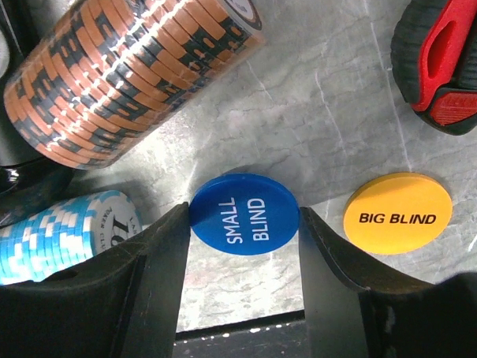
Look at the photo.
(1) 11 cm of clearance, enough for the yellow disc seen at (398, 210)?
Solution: Yep.
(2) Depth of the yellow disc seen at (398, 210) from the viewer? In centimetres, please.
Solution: Roughly 15.3 cm.
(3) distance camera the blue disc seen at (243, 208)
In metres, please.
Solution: Roughly 0.147 m.
